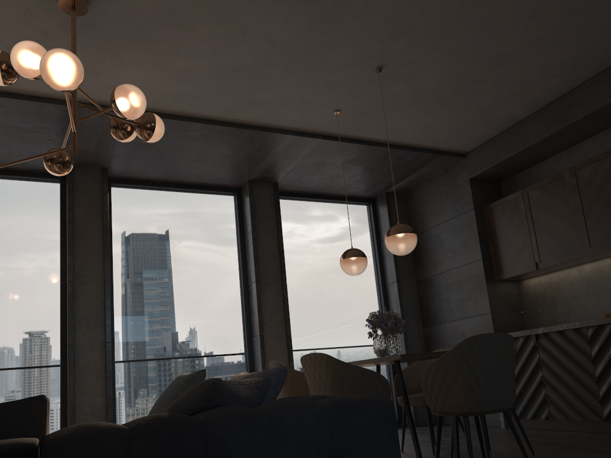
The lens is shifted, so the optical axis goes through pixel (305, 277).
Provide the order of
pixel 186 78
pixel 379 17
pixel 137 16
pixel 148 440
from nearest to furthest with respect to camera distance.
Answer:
pixel 148 440 → pixel 137 16 → pixel 379 17 → pixel 186 78

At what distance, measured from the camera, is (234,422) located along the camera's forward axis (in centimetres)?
159

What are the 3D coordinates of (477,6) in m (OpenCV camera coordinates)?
(1.18, -1.85, 3.60)

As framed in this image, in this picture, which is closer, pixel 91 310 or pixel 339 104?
pixel 339 104

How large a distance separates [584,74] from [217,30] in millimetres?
3201

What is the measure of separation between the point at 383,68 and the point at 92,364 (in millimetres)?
3732

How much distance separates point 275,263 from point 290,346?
0.97 meters

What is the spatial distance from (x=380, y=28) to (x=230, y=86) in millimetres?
1283

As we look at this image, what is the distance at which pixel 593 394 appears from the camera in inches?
179

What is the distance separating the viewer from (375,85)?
446cm

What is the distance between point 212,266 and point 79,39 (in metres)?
2.91

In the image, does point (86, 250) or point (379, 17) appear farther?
point (86, 250)

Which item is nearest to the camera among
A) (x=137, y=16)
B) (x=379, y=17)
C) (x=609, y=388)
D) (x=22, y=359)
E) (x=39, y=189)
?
(x=137, y=16)

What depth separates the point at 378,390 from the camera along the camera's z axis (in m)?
3.32

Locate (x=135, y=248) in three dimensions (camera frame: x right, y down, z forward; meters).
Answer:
(-1.83, -0.31, 5.69)

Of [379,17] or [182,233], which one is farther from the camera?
[182,233]

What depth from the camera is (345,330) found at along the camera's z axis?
6581 mm

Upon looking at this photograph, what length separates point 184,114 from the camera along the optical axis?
4.63 metres

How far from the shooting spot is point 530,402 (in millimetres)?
5141

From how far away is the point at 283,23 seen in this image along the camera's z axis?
359cm

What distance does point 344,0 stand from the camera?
343cm

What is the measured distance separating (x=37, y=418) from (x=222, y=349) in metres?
4.30

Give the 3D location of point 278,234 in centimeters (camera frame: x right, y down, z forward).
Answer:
(-32, -50, 615)
